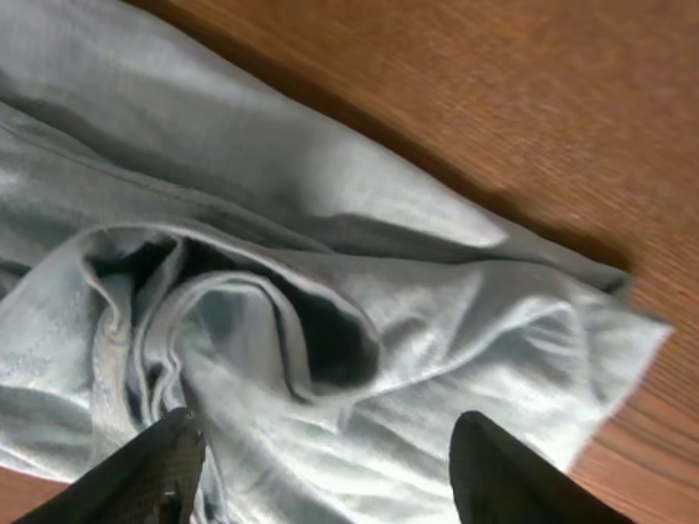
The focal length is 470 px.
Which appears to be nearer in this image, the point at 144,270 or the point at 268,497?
the point at 144,270

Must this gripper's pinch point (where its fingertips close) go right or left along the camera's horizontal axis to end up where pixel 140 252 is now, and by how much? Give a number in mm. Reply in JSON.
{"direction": "left", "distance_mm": 55}

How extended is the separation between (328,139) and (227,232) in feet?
0.136

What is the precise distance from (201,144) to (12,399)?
0.113m

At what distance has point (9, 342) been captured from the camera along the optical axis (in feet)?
0.413

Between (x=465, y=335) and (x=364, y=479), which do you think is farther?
(x=364, y=479)

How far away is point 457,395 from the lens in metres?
0.158

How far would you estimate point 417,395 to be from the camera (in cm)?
15.8

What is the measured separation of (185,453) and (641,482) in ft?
0.677

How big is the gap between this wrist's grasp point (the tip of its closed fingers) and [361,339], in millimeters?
50

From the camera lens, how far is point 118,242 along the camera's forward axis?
0.128m

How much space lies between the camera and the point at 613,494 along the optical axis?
0.686ft

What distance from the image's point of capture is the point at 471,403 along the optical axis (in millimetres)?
159

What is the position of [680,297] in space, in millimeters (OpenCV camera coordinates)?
(121, 13, 178)

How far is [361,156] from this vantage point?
0.473 ft

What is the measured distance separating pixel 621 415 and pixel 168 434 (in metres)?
0.185

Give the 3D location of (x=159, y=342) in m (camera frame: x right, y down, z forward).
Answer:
(-0.055, 0.023, 0.133)

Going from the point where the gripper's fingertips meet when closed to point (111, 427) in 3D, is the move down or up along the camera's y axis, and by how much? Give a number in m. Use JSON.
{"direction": "down", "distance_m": 0.018}

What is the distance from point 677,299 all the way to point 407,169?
0.115m

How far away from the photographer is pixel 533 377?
0.153 meters

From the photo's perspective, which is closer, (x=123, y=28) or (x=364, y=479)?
(x=123, y=28)

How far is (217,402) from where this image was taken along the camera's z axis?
0.478 ft

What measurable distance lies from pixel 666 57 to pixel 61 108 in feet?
0.601

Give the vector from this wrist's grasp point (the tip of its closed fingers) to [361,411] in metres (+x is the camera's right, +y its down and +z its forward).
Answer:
(0.009, 0.015, 0.063)

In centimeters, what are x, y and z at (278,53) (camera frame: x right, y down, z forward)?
(-2.1, -6.2, 13.8)
